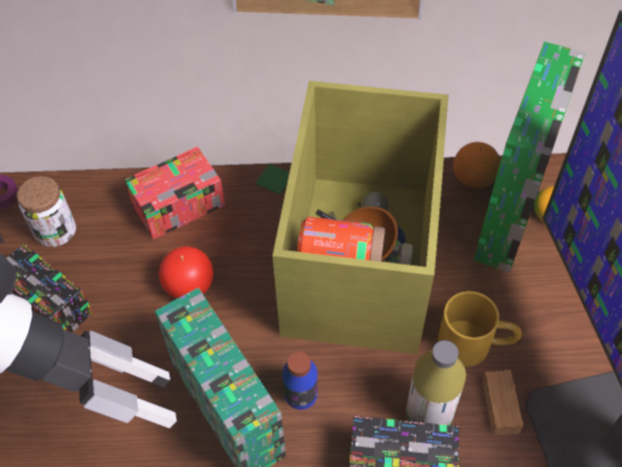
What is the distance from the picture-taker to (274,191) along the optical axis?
4.554 feet

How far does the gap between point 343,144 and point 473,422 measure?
45.6 cm

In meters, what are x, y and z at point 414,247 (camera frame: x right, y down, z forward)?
(0.160, 0.022, 1.324)

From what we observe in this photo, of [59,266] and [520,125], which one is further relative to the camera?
[59,266]

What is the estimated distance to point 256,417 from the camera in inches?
39.86

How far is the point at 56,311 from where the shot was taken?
119.2 centimetres

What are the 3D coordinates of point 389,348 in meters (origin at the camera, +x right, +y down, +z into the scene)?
(0.112, 0.165, 1.225)

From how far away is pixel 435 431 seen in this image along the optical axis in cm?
108.1

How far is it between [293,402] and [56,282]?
379 millimetres

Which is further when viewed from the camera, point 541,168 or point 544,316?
point 544,316

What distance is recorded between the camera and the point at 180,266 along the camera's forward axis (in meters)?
1.23

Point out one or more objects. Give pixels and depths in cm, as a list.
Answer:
- box [528,154]: 107.9 cm

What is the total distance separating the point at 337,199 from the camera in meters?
1.38

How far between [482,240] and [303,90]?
127.0 centimetres

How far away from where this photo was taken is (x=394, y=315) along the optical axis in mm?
1142

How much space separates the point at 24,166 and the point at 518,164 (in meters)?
1.58

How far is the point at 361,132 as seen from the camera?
1.29 m

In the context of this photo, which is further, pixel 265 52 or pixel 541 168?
pixel 265 52
